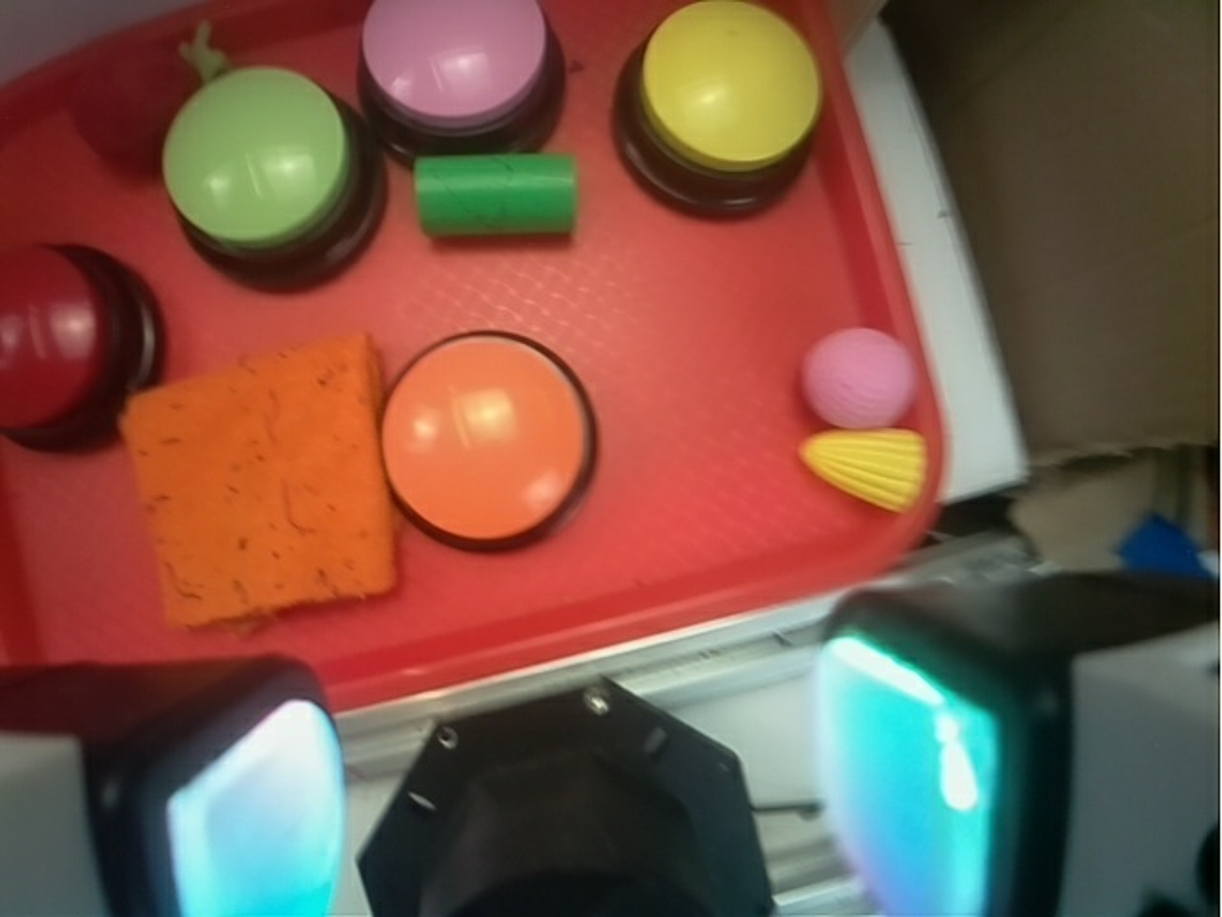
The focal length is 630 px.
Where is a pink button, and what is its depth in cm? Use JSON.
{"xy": [455, 65], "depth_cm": 22.6}
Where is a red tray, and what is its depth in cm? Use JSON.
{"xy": [684, 319], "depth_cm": 26.3}
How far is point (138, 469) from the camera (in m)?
0.24
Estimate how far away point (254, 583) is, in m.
0.24
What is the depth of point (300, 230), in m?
0.23
